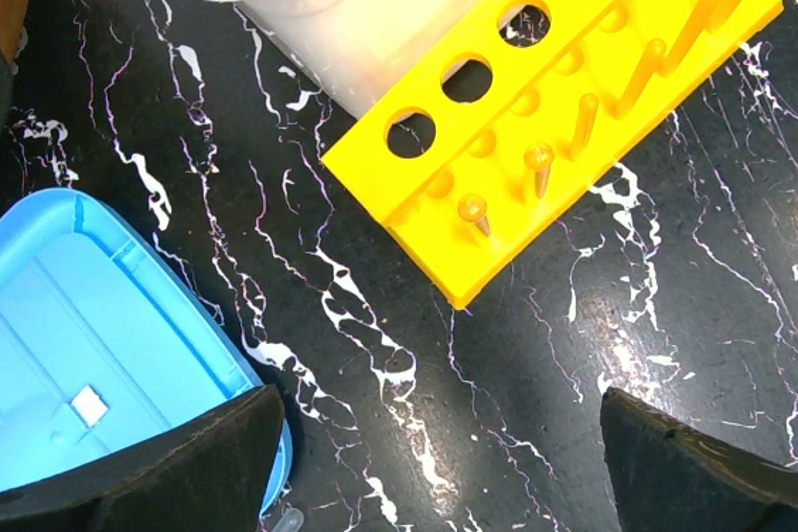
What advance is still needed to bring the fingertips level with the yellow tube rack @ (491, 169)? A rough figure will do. 176 mm.
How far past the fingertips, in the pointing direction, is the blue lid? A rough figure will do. 117 mm.
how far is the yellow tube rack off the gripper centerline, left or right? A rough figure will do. Right 26 mm.
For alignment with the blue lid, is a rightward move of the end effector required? No.
